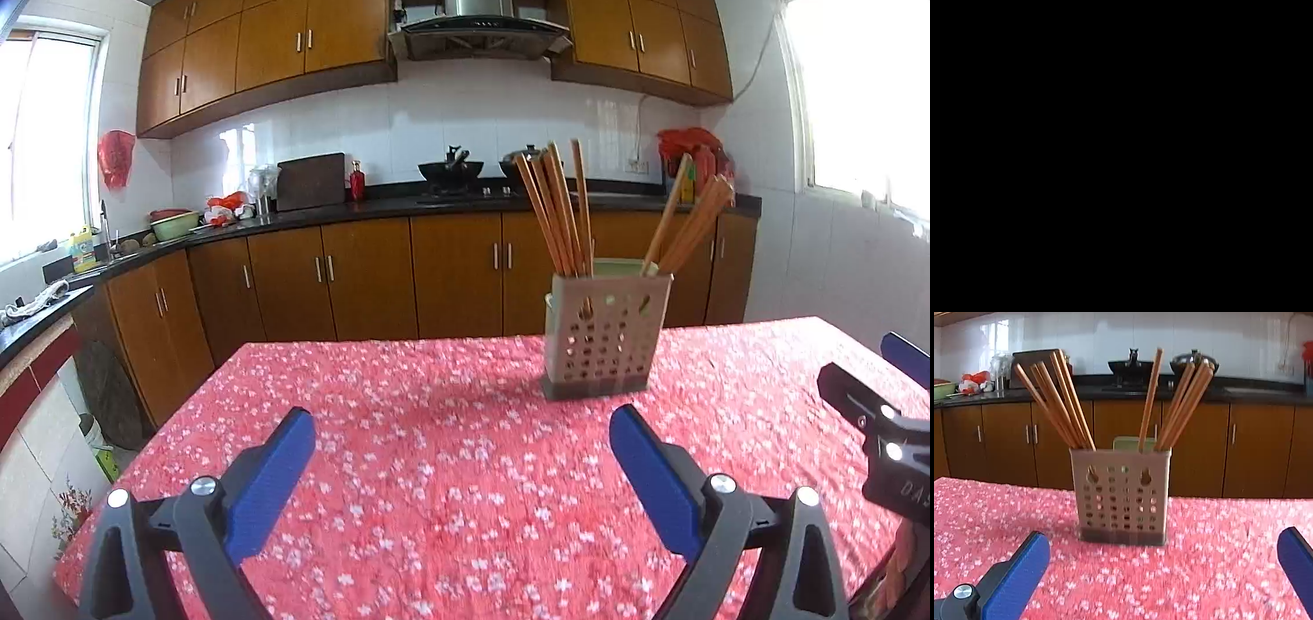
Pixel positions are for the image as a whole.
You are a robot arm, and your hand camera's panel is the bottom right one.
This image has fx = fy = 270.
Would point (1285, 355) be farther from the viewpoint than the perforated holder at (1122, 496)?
yes
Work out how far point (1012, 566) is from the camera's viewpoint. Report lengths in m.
0.088m
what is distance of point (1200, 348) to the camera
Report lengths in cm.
180.7cm
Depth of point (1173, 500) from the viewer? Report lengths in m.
0.519m
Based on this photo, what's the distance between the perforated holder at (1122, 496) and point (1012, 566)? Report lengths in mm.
278mm
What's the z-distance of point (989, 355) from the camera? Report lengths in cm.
199.9cm
